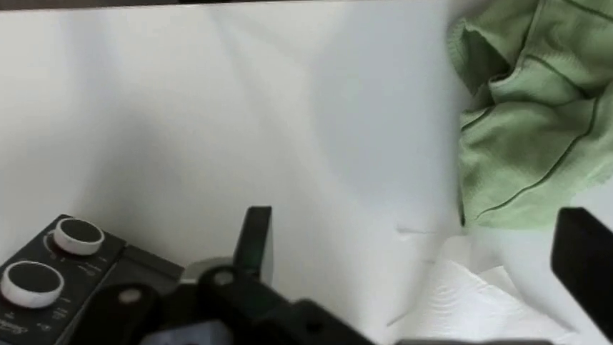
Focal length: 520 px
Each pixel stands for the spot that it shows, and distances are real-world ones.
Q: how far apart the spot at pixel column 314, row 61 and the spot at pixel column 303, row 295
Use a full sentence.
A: The distance from the spot at pixel column 314, row 61 to the spot at pixel column 303, row 295 is 264 mm.
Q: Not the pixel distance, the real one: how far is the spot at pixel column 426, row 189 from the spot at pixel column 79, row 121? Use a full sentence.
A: The straight-line distance between the spot at pixel column 426, row 189 and the spot at pixel column 79, row 121 is 379 mm.
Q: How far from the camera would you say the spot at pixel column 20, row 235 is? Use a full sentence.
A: The distance between the camera and the spot at pixel column 20, row 235 comes out to 570 mm.
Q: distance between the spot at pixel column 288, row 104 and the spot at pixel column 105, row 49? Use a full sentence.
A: distance from the spot at pixel column 288, row 104 to the spot at pixel column 105, row 49 is roughly 194 mm
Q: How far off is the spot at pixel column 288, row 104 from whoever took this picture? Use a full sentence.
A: The spot at pixel column 288, row 104 sits 558 mm from the camera.
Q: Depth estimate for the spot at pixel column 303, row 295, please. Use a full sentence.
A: The depth at the spot at pixel column 303, row 295 is 601 mm.
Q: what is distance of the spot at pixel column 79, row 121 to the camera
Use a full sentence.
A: In this image, the depth of the spot at pixel column 79, row 121 is roughly 549 mm.
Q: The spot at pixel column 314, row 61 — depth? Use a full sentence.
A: From where the picture was taken, the spot at pixel column 314, row 61 is about 551 mm away.
